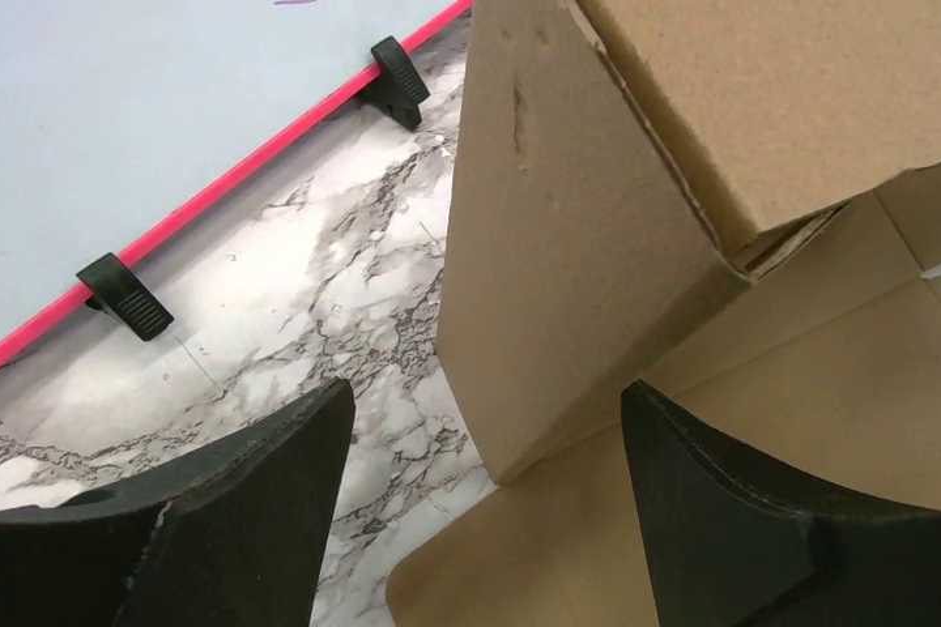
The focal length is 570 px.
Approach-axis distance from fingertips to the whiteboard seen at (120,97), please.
About 10.4 centimetres

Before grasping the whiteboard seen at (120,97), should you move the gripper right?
No

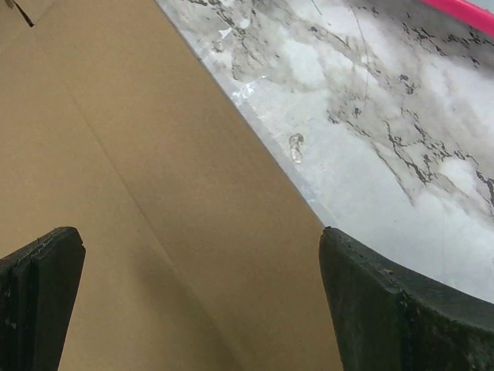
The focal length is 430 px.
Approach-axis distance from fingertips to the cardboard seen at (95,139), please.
About 6.9 centimetres

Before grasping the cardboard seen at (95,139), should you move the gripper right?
No

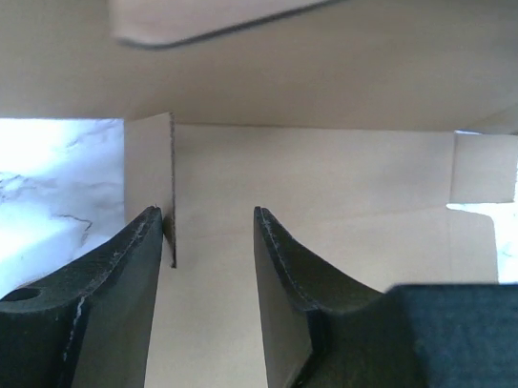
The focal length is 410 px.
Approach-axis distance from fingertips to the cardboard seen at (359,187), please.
About 8.0 centimetres

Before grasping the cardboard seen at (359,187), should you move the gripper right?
Yes

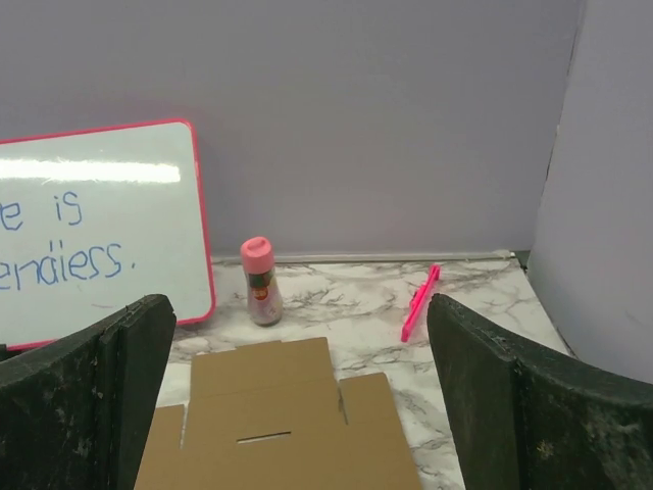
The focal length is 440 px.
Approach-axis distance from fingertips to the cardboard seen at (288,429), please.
About 8.0 centimetres

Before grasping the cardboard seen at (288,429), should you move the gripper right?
No

